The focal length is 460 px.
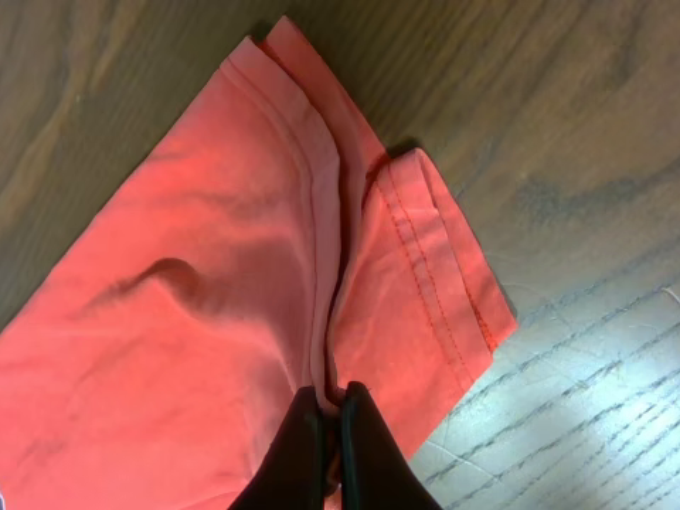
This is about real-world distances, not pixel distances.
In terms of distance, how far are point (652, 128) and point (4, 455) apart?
1.256 feet

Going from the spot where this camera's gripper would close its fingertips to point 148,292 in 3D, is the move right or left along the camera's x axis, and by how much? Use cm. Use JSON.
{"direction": "left", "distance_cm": 9.2}

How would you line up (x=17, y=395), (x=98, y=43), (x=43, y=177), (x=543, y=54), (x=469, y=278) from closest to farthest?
(x=543, y=54), (x=469, y=278), (x=98, y=43), (x=43, y=177), (x=17, y=395)

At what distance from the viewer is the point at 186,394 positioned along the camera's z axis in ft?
0.757

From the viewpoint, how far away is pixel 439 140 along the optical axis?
188mm

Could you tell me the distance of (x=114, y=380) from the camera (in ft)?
0.791

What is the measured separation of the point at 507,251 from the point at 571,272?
26 mm

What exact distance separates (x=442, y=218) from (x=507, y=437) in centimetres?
10.3

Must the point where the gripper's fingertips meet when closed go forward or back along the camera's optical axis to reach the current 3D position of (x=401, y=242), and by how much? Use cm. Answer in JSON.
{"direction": "forward", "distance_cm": 10.1}

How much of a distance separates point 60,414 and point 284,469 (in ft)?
0.832

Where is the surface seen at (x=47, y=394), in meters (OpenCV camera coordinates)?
(-0.167, 0.080, 0.258)

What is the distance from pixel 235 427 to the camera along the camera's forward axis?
0.225 m

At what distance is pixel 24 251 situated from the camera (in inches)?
10.02

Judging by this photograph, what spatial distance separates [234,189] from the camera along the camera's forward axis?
0.206 metres

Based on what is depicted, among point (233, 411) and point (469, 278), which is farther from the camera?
point (233, 411)

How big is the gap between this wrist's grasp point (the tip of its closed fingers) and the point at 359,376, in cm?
11.3

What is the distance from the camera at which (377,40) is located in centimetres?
18.5

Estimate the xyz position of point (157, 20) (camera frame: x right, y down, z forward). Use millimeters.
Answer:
(-83, -107, 206)

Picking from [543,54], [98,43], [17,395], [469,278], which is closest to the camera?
[543,54]

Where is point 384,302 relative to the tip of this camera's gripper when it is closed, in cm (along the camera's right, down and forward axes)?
(2.2, -1.4, 10.6)

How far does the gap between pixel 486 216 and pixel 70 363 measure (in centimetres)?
22.9

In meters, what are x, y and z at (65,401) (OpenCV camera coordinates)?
(-0.155, 0.083, 0.255)

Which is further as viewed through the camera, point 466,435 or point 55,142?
point 55,142

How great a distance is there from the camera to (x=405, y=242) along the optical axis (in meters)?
0.196

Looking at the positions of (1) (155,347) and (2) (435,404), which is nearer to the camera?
(2) (435,404)

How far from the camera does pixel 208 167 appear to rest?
20.8 centimetres

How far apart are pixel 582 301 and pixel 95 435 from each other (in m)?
0.257
